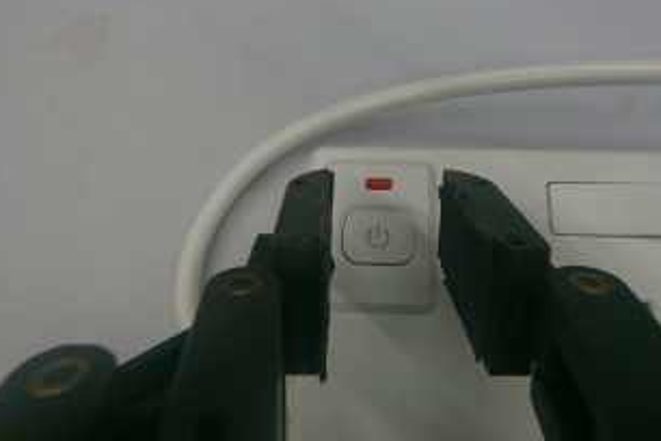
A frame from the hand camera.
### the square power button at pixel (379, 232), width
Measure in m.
Around 0.018 meters.

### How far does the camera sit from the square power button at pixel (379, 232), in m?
Around 0.118 meters.

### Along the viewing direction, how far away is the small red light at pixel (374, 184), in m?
Around 0.122 meters.

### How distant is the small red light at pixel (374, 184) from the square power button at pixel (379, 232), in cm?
Around 1.3 centimeters.

